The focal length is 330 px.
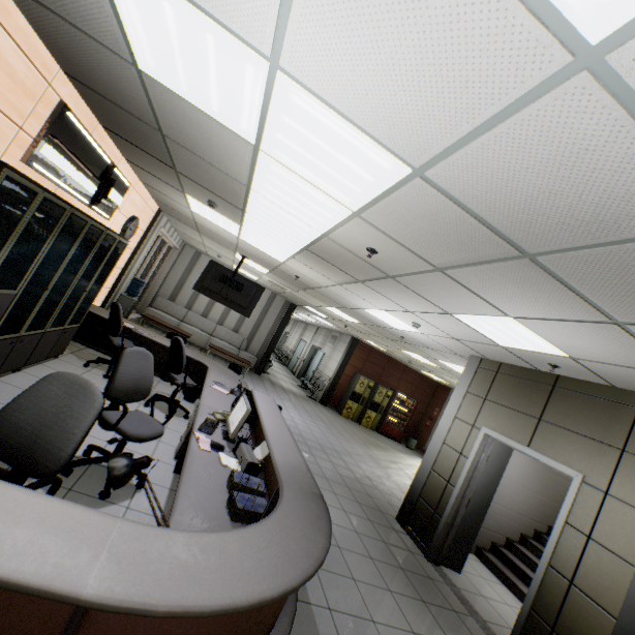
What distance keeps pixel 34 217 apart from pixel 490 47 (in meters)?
3.71

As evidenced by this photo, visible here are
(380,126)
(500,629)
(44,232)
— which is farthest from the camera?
(500,629)

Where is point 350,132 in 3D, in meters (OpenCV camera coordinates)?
(0.20, -1.11, 1.96)

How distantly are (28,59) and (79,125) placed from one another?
0.92 metres

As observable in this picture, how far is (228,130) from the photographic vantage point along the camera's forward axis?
2677 mm

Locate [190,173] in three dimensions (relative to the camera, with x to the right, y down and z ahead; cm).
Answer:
(-160, -183, 419)

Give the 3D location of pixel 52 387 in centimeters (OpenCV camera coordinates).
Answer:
(-165, 43, 209)

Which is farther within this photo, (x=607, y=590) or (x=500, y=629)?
(x=500, y=629)

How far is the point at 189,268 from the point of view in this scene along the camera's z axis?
508 inches

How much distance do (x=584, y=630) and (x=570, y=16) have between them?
4.89 metres

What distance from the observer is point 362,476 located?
24.5 feet

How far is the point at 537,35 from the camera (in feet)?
3.47

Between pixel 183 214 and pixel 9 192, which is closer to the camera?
pixel 9 192

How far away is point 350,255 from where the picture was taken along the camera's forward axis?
13.7 ft

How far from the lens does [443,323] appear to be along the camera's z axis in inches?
199

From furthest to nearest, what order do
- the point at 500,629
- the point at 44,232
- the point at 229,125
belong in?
the point at 500,629 > the point at 44,232 > the point at 229,125

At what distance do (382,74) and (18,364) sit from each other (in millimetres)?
5147

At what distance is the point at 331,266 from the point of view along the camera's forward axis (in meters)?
5.13

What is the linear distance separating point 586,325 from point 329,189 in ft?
8.15

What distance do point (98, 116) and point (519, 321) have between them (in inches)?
208

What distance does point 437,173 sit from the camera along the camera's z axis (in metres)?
1.92

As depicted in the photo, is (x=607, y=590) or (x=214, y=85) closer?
(x=214, y=85)

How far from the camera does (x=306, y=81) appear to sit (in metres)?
1.74
